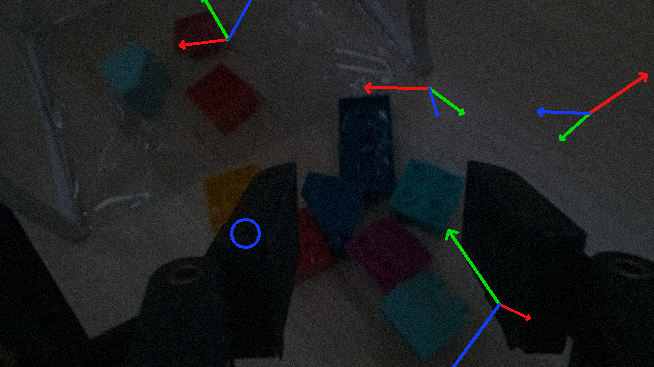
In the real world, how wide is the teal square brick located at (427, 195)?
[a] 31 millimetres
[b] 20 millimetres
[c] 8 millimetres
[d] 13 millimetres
a
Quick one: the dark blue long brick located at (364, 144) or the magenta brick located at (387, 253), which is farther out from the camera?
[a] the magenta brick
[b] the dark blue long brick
b
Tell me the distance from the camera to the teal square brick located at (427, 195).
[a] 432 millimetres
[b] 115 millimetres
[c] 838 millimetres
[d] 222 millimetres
d
